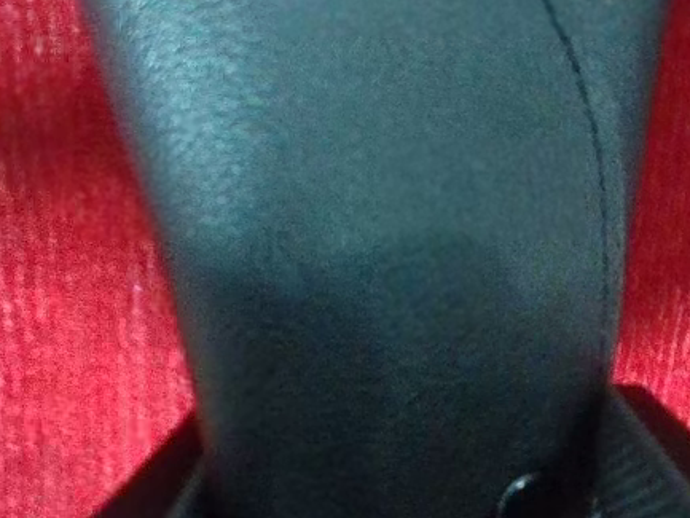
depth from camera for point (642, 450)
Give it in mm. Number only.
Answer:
101
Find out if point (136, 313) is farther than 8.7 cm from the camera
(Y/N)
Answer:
Y
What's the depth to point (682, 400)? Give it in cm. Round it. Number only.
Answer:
14
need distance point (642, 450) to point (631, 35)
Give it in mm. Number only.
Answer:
43
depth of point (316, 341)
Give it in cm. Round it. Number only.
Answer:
9
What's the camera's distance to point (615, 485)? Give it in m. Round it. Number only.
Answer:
0.11
